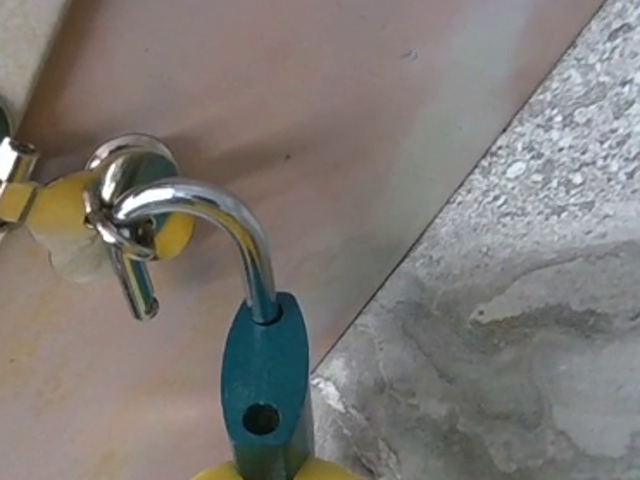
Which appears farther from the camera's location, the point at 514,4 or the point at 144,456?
the point at 144,456

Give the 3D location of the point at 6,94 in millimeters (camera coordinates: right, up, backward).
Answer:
(-34, 16, -71)

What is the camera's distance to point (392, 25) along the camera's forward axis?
0.091 meters

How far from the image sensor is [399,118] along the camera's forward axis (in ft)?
0.333

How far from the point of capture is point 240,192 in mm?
97

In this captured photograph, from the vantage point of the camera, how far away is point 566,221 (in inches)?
3.96

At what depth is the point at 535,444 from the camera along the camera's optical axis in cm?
9.6

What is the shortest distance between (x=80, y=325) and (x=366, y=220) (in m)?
0.049

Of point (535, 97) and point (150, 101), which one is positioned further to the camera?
point (535, 97)

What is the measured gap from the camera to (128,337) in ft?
0.355

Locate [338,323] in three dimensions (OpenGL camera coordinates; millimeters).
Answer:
(3, -16, -127)

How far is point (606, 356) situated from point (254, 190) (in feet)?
0.173

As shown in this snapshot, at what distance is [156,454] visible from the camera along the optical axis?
0.450 ft

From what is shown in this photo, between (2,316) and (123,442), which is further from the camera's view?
(123,442)

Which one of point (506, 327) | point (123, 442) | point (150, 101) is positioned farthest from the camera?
point (123, 442)

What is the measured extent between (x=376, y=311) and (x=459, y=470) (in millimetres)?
32

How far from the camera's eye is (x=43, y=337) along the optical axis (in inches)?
4.00

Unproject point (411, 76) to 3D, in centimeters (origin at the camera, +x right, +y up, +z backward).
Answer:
(1.3, 2.3, -9.8)

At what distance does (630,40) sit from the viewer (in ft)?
0.328

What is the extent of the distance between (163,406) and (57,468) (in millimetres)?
25

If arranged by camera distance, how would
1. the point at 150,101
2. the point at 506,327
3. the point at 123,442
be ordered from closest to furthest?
the point at 150,101 < the point at 506,327 < the point at 123,442

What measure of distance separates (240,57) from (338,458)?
75mm

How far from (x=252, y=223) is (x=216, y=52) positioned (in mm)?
22
